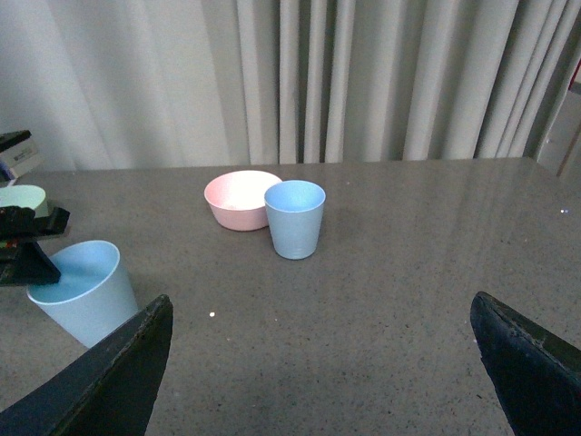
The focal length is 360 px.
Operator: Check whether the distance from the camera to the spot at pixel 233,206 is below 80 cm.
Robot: Yes
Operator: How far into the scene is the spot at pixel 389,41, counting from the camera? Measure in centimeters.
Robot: 59.6 cm
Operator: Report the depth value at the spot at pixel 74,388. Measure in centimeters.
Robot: 6.5 cm
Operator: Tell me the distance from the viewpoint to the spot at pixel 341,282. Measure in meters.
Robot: 0.436 m
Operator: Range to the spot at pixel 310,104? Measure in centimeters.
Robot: 64.6 cm
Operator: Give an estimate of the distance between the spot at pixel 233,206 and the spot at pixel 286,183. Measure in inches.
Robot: 5.6 in
